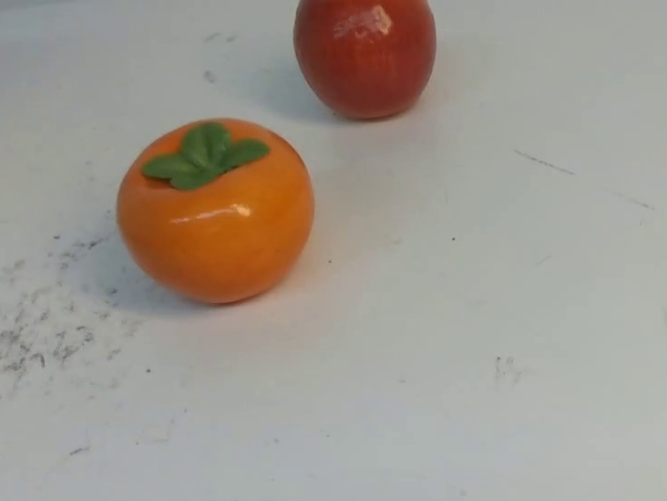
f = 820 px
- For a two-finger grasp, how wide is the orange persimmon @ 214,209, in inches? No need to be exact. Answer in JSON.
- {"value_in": 3}
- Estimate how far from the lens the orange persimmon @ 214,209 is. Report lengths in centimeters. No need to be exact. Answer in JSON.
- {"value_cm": 33}
